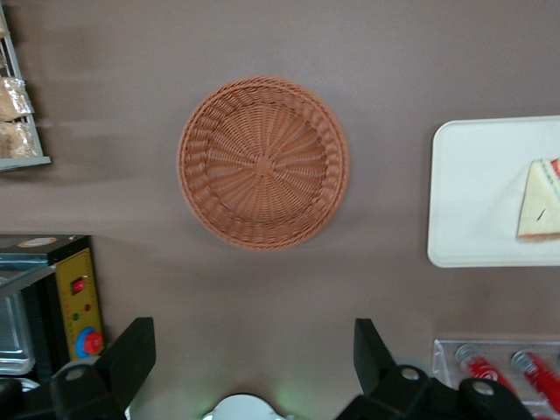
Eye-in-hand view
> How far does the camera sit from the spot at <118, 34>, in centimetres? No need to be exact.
60 cm.
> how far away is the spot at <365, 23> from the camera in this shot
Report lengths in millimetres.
562 mm.
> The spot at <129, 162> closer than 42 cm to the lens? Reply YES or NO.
NO.
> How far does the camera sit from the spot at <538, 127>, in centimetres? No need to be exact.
57 cm.
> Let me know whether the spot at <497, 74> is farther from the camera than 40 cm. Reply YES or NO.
YES.
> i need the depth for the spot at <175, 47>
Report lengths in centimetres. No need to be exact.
59 cm.
